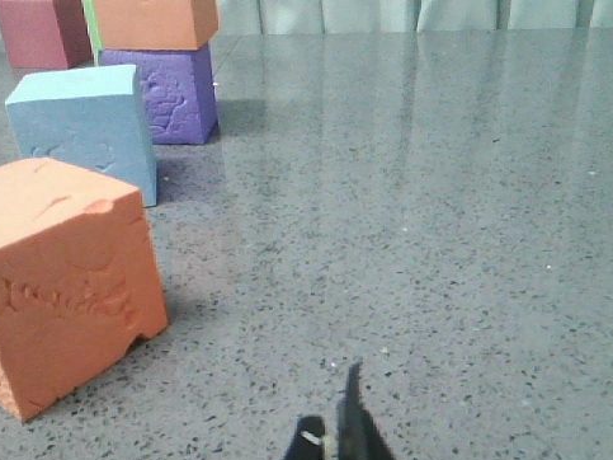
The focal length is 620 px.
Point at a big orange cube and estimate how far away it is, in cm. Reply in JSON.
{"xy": [42, 286], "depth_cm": 19.3}
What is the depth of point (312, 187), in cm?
35.4
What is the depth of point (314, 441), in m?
0.10
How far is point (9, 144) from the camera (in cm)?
42.5
